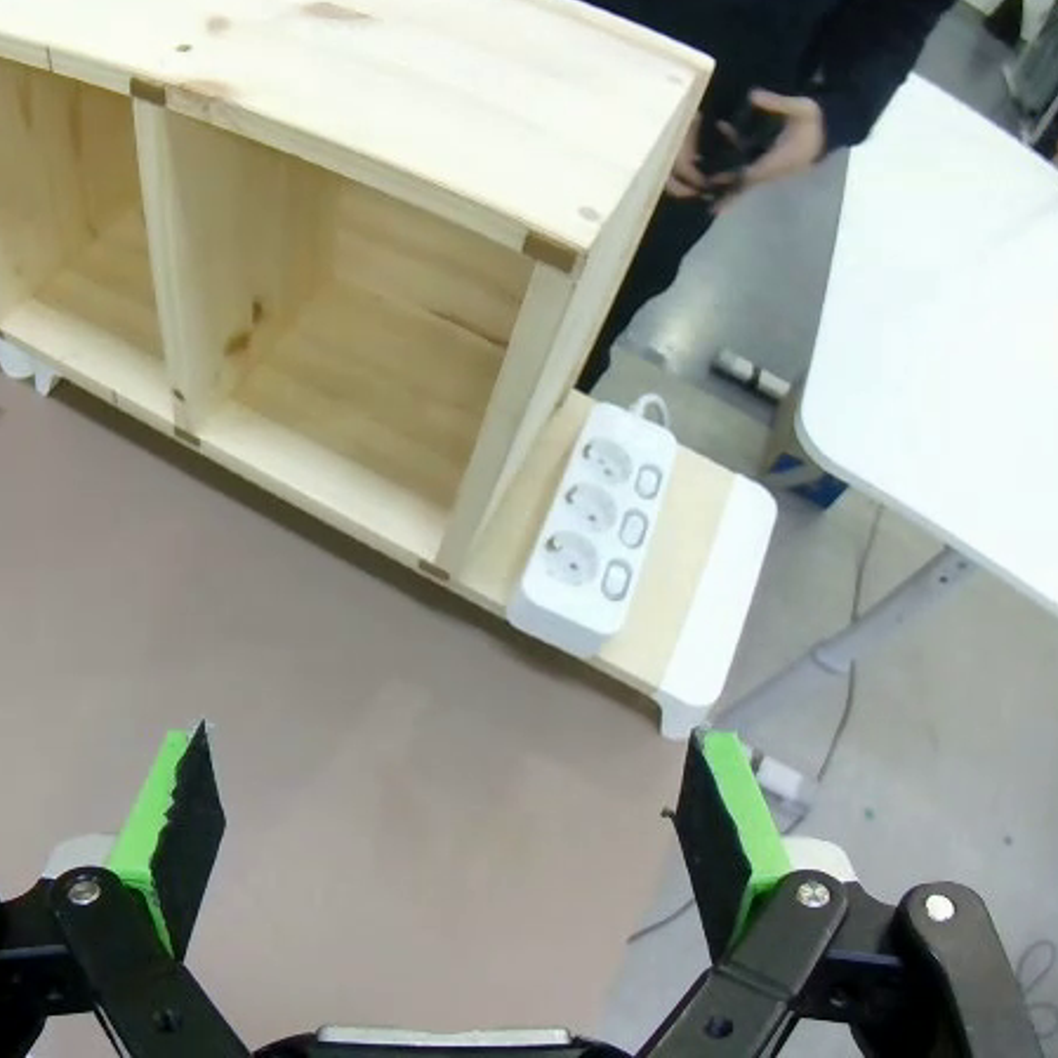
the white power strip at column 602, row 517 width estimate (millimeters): 68
